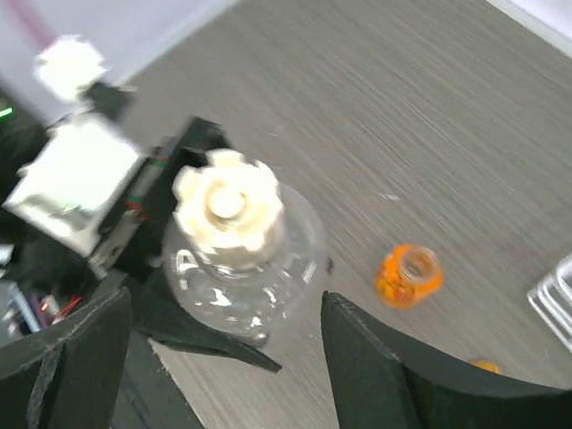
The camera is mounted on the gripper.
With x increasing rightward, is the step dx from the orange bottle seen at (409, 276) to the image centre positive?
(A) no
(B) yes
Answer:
A
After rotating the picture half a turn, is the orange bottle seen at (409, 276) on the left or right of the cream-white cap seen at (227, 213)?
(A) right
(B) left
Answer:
B
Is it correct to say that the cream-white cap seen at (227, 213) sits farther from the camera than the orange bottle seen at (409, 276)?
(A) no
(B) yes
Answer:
A
